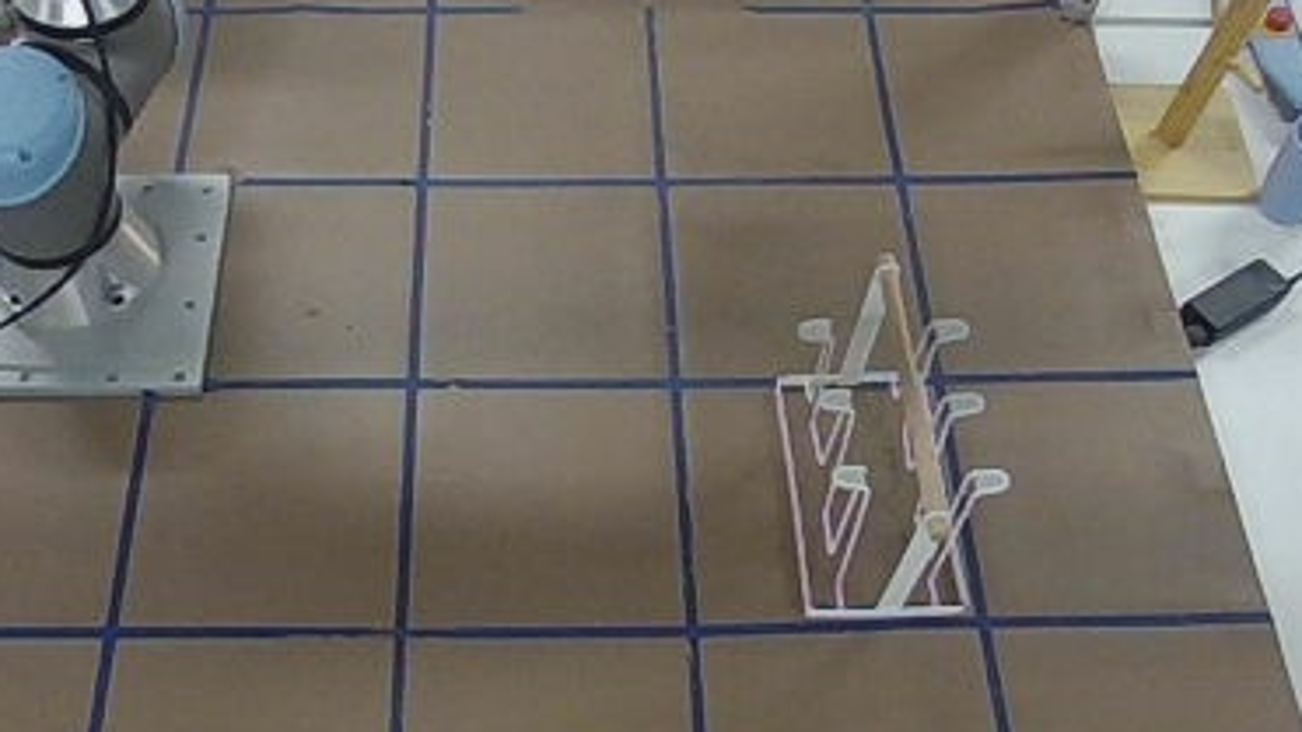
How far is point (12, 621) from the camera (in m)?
1.07
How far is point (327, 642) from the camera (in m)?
1.06
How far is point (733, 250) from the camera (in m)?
1.26
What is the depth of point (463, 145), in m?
1.32
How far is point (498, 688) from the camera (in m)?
1.04
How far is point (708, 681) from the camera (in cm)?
104.1
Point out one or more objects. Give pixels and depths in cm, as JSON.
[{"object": "white wire cup rack", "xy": [880, 502], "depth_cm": 110.9}, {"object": "wooden mug tree stand", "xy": [1195, 141], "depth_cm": 139.9}, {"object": "black power adapter", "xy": [1219, 309], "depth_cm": 128.4}]
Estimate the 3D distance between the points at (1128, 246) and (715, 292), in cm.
41.1
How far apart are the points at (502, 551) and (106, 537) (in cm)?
34.2
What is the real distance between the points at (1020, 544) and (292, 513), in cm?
62.6
